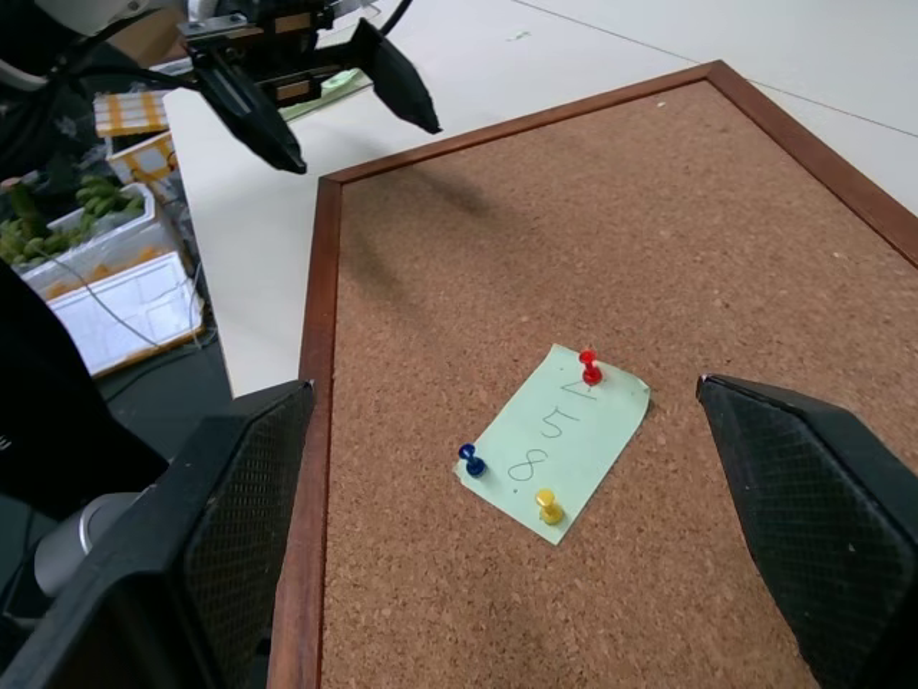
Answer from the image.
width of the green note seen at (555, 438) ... 0.049 m
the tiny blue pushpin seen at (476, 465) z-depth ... 0.217 m
